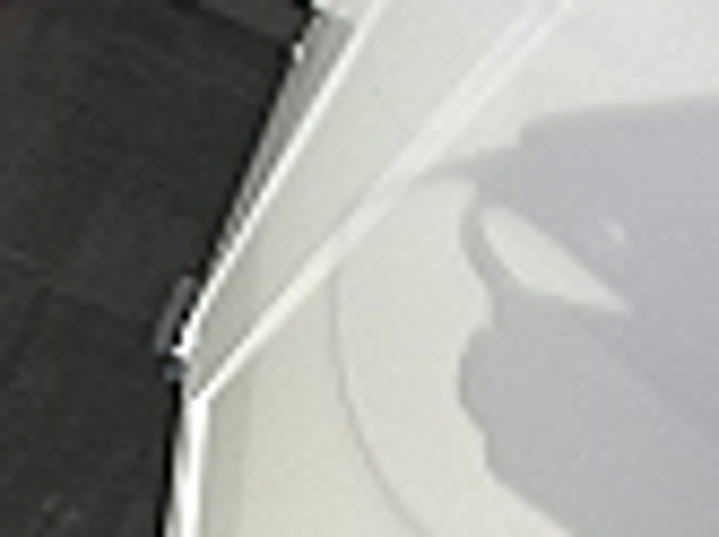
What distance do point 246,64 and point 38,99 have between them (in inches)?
11.31

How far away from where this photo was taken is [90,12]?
3.570 ft

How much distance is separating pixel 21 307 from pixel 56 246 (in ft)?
0.277

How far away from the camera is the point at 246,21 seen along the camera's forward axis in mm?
1167

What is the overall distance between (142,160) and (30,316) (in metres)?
0.248

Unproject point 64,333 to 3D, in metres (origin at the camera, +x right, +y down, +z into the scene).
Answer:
(-0.343, 0.076, 0.932)

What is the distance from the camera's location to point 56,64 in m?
1.044

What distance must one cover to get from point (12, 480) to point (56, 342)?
6.28 inches

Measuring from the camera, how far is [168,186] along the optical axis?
1.039 m

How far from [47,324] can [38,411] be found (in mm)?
102

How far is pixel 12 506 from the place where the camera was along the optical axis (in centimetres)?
85.5

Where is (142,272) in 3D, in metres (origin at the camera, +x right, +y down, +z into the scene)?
(-0.268, 0.005, 0.988)

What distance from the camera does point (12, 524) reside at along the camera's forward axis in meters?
0.850

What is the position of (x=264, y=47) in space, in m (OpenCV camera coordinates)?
(-0.139, -0.328, 1.166)

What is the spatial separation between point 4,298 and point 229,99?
1.329ft

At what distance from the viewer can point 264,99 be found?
113.1cm

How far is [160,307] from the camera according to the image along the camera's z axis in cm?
98.1

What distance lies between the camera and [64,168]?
100.0 cm
